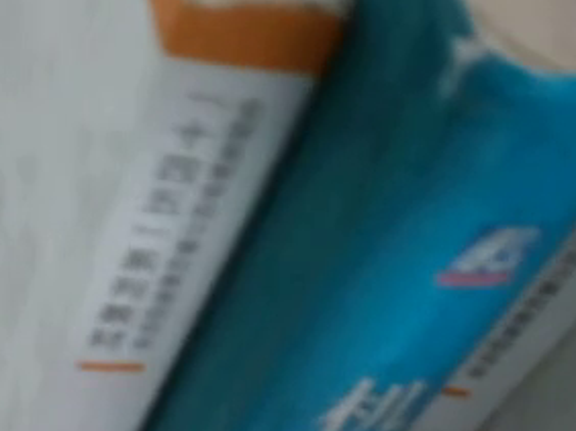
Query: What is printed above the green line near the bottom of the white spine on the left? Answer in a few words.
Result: The line is orange, not green; dark characters are above it.
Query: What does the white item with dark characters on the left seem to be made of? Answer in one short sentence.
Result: It seems to be made of paper or card.
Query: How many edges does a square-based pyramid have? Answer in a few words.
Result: Eight edges
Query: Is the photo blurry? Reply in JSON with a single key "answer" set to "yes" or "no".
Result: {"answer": "yes"}
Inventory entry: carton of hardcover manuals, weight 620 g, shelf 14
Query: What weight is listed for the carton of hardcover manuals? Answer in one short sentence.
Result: The listed weight is 620 g.
Query: How far off is the surface at (307, 372) from the surface at (497, 86) in cm? Roughly is fine.
Result: 3
Query: At what distance from the camera does the thick blue-spined book at (382, 368) appear in cm? Roughly is fine.
Result: 10
